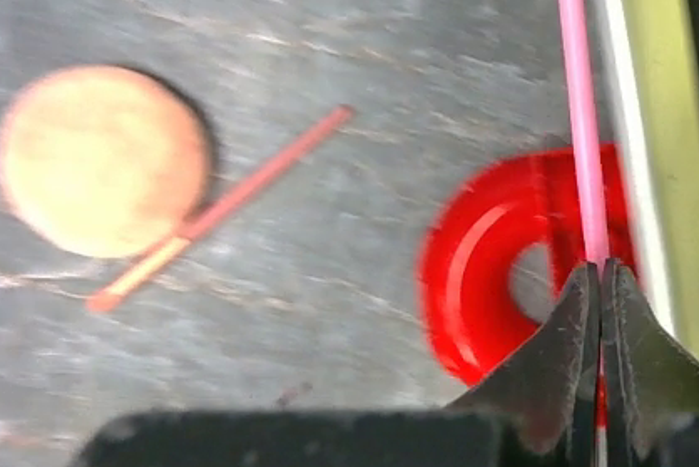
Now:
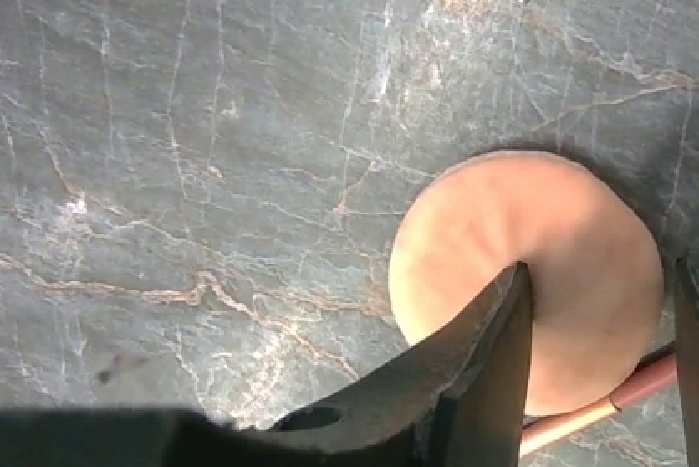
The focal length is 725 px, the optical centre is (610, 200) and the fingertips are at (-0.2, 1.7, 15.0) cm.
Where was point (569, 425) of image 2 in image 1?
[146, 266]
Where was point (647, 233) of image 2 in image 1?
[196, 120]
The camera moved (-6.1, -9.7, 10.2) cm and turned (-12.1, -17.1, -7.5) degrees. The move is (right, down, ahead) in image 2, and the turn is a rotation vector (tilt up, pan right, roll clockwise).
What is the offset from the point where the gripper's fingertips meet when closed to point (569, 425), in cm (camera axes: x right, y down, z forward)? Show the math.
In image 1: (146, 266)
Lens distortion: small
With the camera's turn undone = (146, 266) rotated by (12.1, 17.1, 7.5) degrees = (411, 72)
Shift in y = 72 − 425 = -353 px
Pixels from centre = 72 − 200 = -128 px
Depth = (focal length × move down − pixels from centre × move ahead) / shift = (725 × (-9.7) − (-128) × 10.2) / (-353) = (-7032.5 − (-1305.6)) / (-353) = -5726.9 / (-353) = 16.2 cm
Right of the camera = (x − centre x) × depth / focal length = (569 − 610) × 16.2 / 725 = -0.9 cm
Down from the camera = (y − centre y) × depth / focal length = (425 − 200) × 16.2 / 725 = 5.0 cm
Offset = (right, down, depth) − fingertips = (-0.9, 5.0, 16.2) − (-0.2, 1.7, 15.0) = (-0.7, 3.3, 1.2) cm
Is that point where the fingertips would close? no
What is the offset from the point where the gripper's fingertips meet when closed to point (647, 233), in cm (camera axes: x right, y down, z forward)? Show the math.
In image 1: (196, 120)
Lens distortion: small
With the camera's turn undone = (196, 120) rotated by (12.1, 17.1, 7.5) degrees = (457, -61)
Shift in y = -61 − 233 = -294 px
Pixels from centre = -61 − 200 = -261 px
Depth = (focal length × move down − pixels from centre × move ahead) / shift = (725 × (-9.7) − (-261) × 10.2) / (-294) = (-7032.5 − (-2662.2)) / (-294) = -4370.3 / (-294) = 14.9 cm
Right of the camera = (x − centre x) × depth / focal length = (647 − 610) × 14.9 / 725 = 0.8 cm
Down from the camera = (y − centre y) × depth / focal length = (233 − 200) × 14.9 / 725 = 0.7 cm
Offset = (right, down, depth) − fingertips = (0.8, 0.7, 14.9) − (-0.2, 1.7, 15.0) = (1.0, -1.0, -0.1) cm
Is that point where the fingertips would close? maybe
